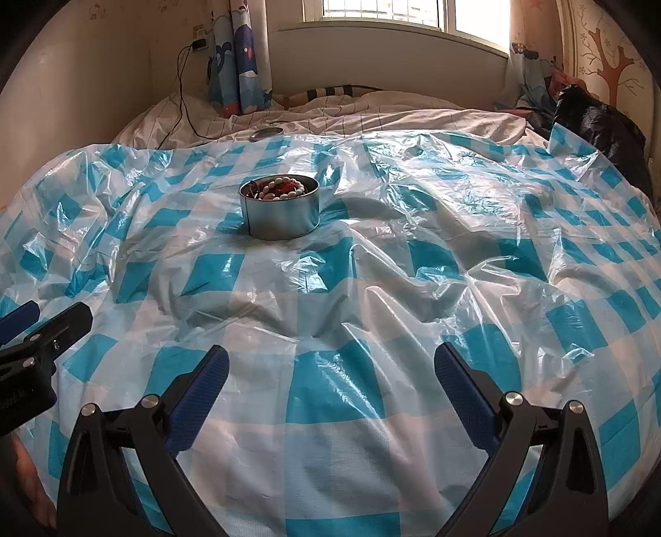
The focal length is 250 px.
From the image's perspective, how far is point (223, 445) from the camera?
0.113 m

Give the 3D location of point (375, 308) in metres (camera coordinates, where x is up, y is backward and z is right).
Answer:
(-0.023, -0.186, 0.033)

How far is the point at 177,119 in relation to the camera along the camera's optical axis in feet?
2.038

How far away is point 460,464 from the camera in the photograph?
94 mm

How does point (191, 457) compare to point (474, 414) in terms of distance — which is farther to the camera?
point (191, 457)

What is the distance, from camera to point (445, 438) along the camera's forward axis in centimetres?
10.8

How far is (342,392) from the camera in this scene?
14.0 centimetres

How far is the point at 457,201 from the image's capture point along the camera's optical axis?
0.968 feet

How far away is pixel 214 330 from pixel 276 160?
1.286 feet

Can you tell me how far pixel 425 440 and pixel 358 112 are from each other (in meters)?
0.917

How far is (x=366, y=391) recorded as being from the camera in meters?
0.138

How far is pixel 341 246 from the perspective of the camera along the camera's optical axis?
238mm

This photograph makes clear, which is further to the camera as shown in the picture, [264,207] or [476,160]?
[476,160]

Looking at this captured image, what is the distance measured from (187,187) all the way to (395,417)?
19.02 inches

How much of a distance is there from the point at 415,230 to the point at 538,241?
16.8cm

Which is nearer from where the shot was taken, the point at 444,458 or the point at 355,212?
the point at 444,458

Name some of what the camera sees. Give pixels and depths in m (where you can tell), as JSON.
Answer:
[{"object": "black cable", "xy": [181, 98]}, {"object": "black bag", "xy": [594, 119]}, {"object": "beads", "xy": [281, 188], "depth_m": 0.307}]

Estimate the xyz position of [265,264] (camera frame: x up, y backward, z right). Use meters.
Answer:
(0.012, -0.234, -0.063)
